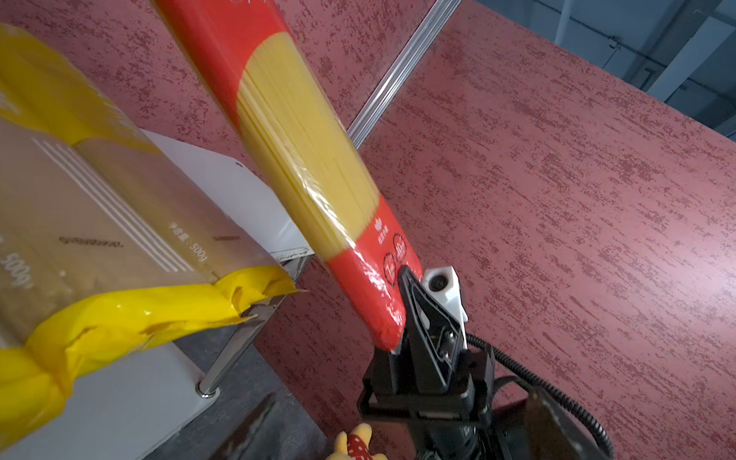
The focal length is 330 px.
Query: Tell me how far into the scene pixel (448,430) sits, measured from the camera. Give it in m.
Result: 0.234 m.
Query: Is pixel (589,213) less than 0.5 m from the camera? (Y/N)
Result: N.
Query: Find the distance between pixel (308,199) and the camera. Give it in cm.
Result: 18.5 cm.
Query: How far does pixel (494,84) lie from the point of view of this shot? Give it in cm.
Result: 71.8 cm.
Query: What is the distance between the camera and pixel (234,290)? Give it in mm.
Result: 206 mm.
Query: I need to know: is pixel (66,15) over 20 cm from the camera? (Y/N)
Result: Y.
